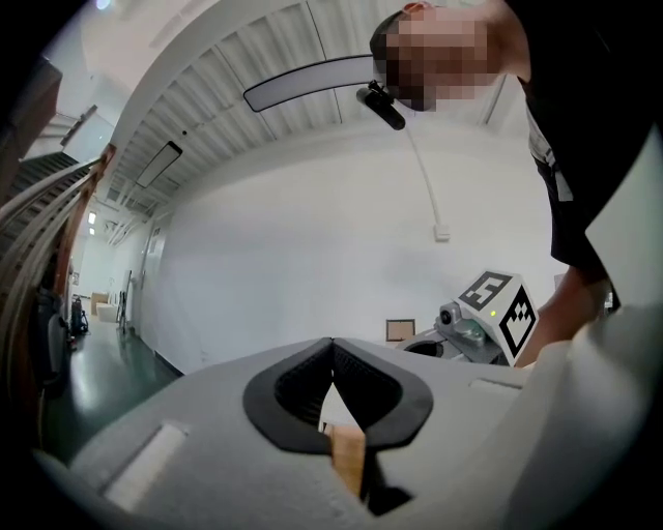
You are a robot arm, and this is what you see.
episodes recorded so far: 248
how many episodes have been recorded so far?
248 episodes have been recorded so far.
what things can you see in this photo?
a person, white wall, ceiling lights, marker cube, wooden piece, railing, gripper
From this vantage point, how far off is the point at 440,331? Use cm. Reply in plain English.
Around 16.8 cm.
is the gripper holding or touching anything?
it looks like there's a light brown, wood-coloured piece at the tips of its black fingers.
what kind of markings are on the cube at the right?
it has black and white square patterns, like printed tracking markers.
